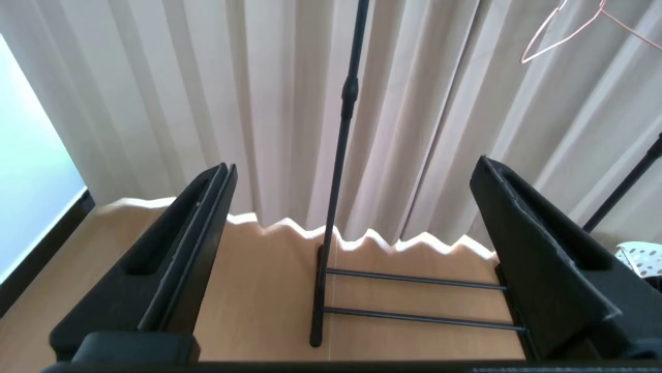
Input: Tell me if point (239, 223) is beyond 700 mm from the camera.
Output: Yes.
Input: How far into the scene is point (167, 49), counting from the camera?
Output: 1009 mm.
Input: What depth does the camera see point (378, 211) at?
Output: 1384 mm.
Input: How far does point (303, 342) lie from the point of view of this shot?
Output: 1137 mm.
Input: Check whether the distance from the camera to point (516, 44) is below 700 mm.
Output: No.
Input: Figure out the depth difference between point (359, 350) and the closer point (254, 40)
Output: 172 mm.
